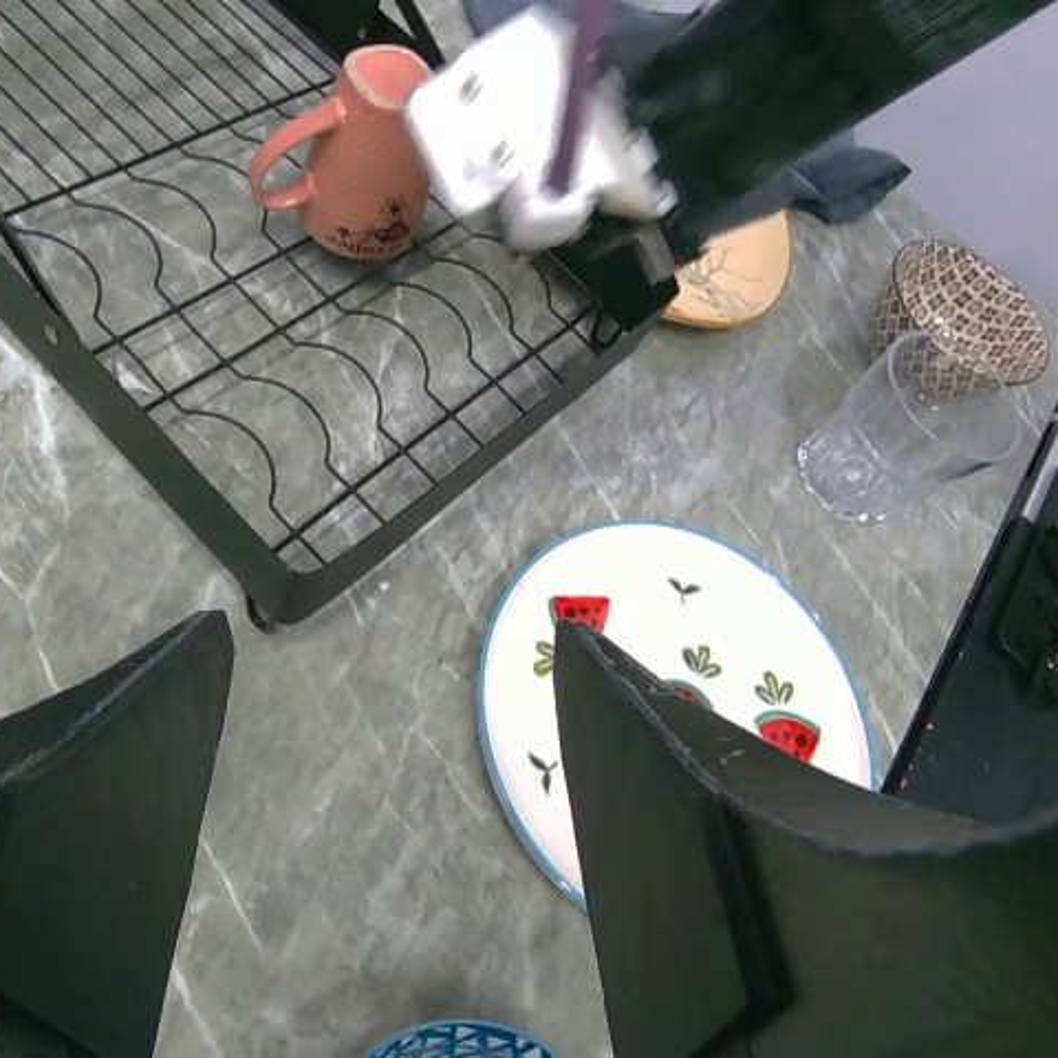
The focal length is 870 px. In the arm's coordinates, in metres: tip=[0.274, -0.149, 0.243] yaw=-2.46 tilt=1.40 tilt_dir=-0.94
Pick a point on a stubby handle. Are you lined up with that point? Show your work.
Stubby handle: pixel (327, 120)
Where the gripper would land if it went straight down: (264, 852)
Offset right in the image ≈ -0.012 m, after correcting for the viewing angle (in raw pixels, the point is right of the landing spot)
Offset up in the image ≈ 0.309 m
Image right, in the arm's axes = (cos(yaw), sin(yaw)) = (cos(-2.46), sin(-2.46)) = (-0.777, -0.630)
Image up, in the arm's axes = (-sin(yaw), cos(yaw)) = (0.630, -0.777)
Move = offset right * image right + offset up * image up = -0.012 * (-0.777, -0.630) + 0.309 * (0.630, -0.777) = (0.204, -0.233) m
Goal = tip + move = (0.274, -0.149) + (0.204, -0.233) = (0.478, -0.382) m
Length of the move = sqrt(0.204^2 + (-0.233)^2) = 0.310 m
Lined up (within 0.02 m)? 0.310 >= 0.02, so no
